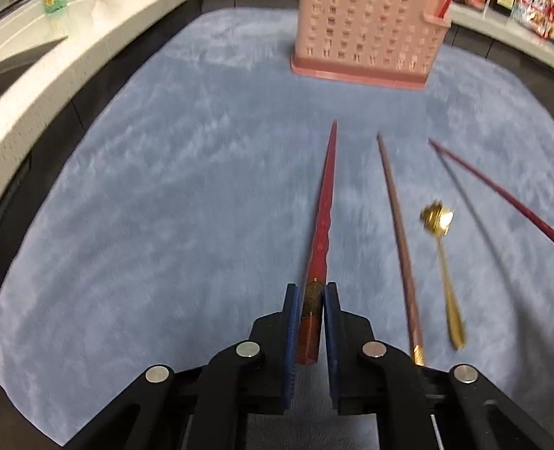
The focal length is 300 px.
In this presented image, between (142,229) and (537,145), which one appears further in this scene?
(537,145)

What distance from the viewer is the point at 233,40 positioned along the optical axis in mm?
384

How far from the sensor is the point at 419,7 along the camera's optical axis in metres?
0.237

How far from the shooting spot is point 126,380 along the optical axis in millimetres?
154

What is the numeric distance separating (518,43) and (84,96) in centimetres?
100.9

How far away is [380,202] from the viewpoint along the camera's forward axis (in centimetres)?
22.9

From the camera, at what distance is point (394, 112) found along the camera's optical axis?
0.300 meters

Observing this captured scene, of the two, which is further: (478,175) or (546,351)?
(478,175)

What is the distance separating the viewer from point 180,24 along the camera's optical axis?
52.0 centimetres

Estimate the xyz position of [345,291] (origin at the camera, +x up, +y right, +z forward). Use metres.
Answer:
(-0.044, 0.044, 0.190)

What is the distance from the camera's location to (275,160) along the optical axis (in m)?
0.249

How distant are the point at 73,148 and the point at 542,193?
1.974 ft

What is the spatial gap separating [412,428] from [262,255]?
6.43 inches

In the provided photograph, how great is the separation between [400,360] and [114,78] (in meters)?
0.494

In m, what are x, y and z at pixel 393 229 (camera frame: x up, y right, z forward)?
(-0.004, 0.089, 0.217)

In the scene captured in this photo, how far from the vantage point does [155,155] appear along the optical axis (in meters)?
0.251

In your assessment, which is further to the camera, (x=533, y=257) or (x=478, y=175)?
(x=478, y=175)
